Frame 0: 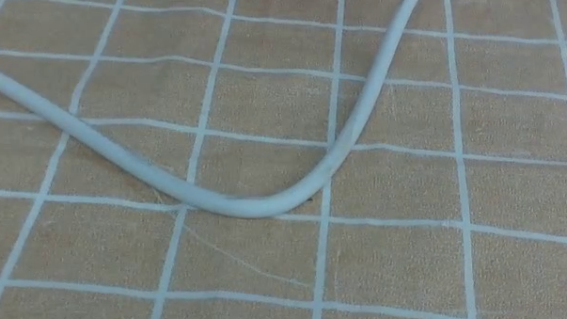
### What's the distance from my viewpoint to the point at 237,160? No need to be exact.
~296 mm.

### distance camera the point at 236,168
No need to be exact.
~293 mm.

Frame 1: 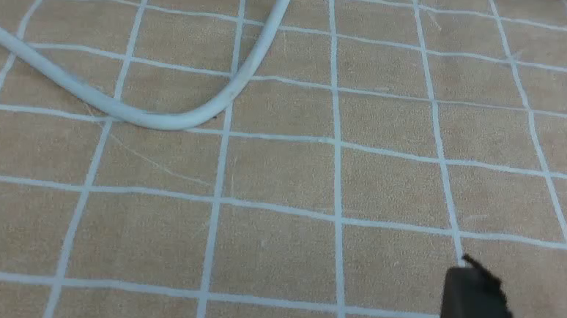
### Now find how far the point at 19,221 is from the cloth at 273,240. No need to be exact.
~87 mm.

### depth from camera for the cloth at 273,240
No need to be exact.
~243 mm.

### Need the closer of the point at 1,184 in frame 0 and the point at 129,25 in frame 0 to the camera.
The point at 1,184 in frame 0.

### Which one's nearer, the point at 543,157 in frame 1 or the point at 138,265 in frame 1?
The point at 138,265 in frame 1.

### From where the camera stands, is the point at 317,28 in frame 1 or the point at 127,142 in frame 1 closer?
The point at 127,142 in frame 1.

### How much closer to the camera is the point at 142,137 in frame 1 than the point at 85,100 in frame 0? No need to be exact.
49 mm.

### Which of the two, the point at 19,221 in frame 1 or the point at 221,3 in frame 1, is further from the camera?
The point at 221,3 in frame 1.

